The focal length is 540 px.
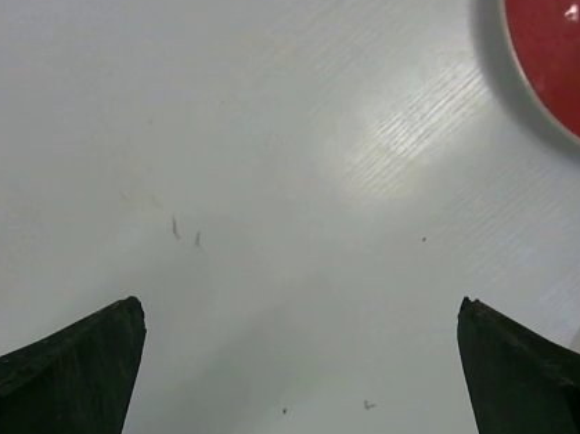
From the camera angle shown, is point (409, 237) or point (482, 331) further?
point (409, 237)

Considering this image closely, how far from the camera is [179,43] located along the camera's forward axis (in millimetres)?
365

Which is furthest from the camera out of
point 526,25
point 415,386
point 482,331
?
point 415,386

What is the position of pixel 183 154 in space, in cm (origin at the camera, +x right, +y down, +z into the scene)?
(-7.0, -4.2, 36.8)

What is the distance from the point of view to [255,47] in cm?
36.4

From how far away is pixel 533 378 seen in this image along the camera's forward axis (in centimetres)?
9.3

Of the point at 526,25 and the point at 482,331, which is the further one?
the point at 526,25

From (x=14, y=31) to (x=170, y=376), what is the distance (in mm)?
250

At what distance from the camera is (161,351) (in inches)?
14.70

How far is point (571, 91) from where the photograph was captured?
34.6 centimetres

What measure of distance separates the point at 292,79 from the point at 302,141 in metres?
0.041

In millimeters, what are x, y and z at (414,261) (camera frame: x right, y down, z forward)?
(86, 31, 368)

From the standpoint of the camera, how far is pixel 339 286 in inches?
14.54

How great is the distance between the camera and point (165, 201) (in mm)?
370

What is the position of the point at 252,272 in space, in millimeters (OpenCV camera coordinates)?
(-25, 38, 370)

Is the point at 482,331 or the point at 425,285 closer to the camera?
the point at 482,331

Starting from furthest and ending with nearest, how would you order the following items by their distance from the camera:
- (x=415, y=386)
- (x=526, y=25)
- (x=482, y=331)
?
(x=415, y=386) > (x=526, y=25) > (x=482, y=331)

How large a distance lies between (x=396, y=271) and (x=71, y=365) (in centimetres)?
28.5

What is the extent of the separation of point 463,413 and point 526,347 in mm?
303

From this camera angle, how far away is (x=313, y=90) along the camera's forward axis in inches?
14.32

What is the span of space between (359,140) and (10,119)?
23.1 centimetres

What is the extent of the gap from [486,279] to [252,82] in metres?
0.208

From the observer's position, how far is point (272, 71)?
1.194 ft
